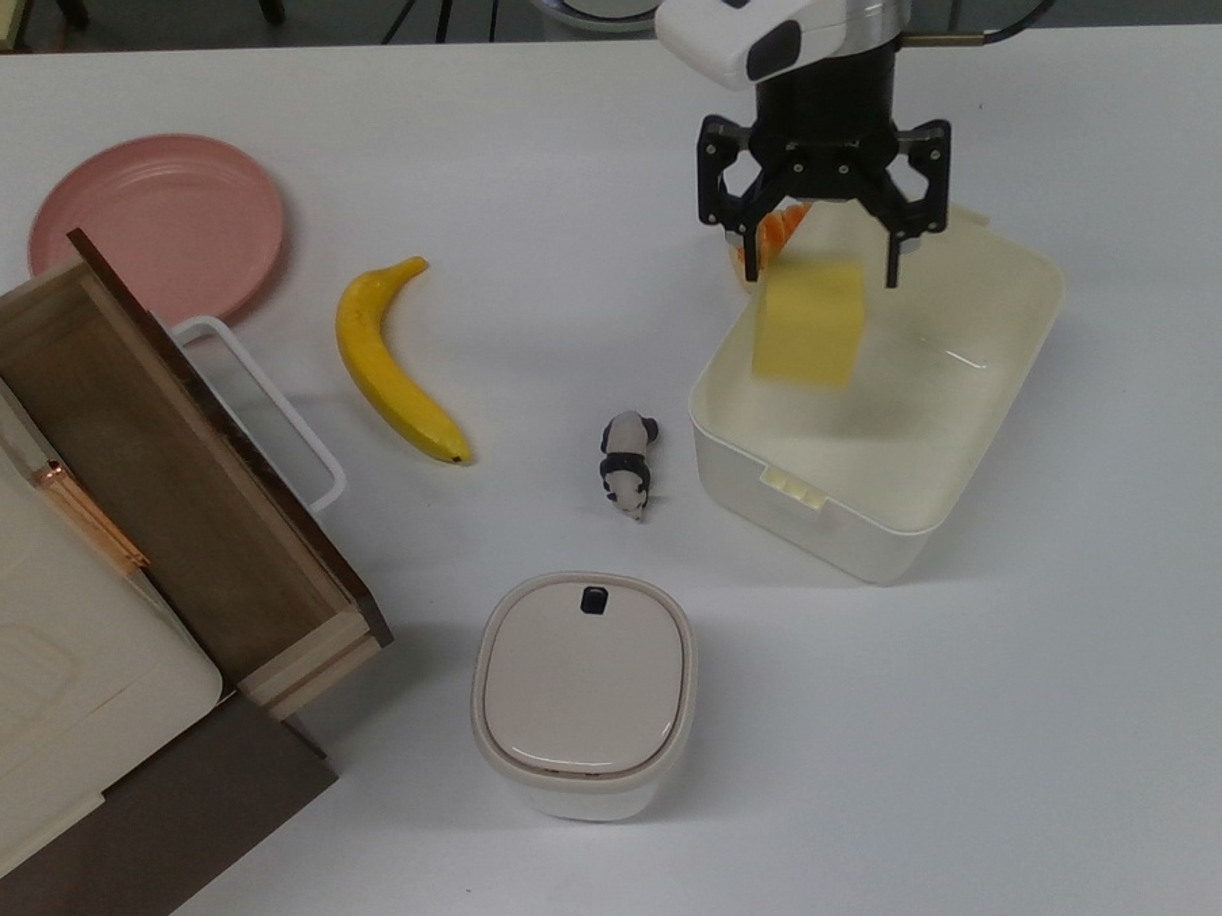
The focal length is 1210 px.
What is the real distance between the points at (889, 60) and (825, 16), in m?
0.062
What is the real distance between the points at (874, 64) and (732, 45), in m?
0.091
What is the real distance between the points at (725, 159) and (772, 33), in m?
0.126
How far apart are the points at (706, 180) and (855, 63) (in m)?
0.122
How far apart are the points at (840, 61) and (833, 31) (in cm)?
3.2
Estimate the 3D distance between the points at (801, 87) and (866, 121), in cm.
4.1
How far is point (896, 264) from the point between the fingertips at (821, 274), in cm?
4.8
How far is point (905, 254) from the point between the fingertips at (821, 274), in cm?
5.6
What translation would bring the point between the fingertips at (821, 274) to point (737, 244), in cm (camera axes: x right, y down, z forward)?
-5.3, -1.5, -1.7
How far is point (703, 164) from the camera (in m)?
0.689
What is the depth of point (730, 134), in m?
0.680
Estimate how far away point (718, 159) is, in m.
0.685
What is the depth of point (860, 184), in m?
0.679
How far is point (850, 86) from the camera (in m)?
0.616
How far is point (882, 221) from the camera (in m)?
0.702
